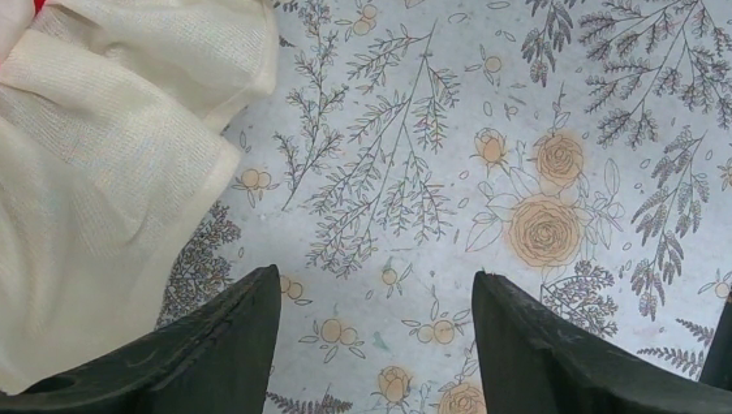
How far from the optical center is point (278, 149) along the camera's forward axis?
31.4 cm

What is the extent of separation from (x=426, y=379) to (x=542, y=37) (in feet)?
0.663

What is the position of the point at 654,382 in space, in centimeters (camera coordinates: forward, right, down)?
(7.4, 3.9, 2.4)

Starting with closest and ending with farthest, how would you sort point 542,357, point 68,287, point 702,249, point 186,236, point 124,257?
1. point 542,357
2. point 68,287
3. point 124,257
4. point 186,236
5. point 702,249

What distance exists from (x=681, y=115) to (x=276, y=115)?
22.8 cm

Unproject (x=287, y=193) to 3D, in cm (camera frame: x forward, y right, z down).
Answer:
(31.1, -4.3, -0.7)

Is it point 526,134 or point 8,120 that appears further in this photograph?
point 526,134

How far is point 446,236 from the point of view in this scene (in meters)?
0.307

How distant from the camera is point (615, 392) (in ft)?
0.223

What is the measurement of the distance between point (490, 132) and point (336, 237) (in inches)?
4.08

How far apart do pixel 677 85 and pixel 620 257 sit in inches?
4.08

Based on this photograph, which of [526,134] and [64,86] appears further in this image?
[526,134]

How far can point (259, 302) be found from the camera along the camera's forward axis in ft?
0.420

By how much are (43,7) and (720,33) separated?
1.099ft

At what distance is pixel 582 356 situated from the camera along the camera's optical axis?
87 millimetres

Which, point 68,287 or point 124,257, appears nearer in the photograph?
point 68,287

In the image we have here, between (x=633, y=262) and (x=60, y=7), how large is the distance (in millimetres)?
289

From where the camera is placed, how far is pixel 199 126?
0.213 meters

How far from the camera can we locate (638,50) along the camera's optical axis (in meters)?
0.313

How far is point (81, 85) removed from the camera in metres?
0.183

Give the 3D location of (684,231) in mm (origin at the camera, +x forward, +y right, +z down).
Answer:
(304, 177, 13)

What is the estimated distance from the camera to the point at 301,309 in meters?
0.306

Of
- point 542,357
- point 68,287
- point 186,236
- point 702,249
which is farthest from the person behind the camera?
point 702,249
